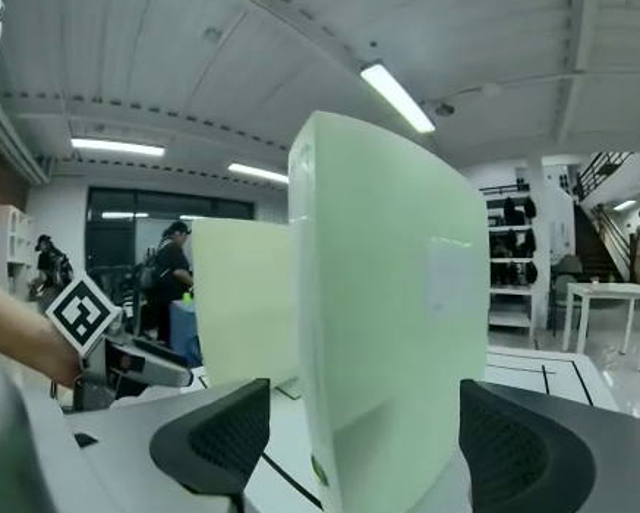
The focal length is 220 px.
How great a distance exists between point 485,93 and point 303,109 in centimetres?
198.0

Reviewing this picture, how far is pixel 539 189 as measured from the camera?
217.5cm

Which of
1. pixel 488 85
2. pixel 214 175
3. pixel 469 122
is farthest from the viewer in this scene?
pixel 214 175

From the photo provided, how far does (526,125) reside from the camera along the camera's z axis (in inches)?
78.65

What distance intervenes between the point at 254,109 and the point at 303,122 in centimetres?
65.4

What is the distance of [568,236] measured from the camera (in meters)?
2.84

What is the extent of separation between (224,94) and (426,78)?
2121mm

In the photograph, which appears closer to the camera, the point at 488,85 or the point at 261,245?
the point at 261,245

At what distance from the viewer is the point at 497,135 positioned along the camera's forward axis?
2422 mm

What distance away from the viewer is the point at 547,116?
1678mm

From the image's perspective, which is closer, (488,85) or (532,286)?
(488,85)

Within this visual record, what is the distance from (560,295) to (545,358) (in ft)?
9.90

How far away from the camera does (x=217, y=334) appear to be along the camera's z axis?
0.36 m

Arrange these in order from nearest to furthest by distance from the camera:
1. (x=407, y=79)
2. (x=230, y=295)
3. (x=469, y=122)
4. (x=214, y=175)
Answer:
(x=230, y=295) < (x=407, y=79) < (x=469, y=122) < (x=214, y=175)

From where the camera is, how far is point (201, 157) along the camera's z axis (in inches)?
140.03

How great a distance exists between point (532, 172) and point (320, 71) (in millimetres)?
3143

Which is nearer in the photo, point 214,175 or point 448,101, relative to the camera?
point 448,101

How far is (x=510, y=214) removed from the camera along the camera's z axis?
2.17 metres

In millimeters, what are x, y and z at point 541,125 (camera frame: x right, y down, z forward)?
(2865, -1899, 1872)

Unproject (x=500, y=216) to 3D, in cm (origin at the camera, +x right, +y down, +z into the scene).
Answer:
(234.5, -58.6, 232.7)

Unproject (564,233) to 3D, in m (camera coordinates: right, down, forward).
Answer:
(4.959, -0.597, 2.904)

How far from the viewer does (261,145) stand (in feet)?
10.68

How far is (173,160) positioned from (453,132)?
14.795 ft
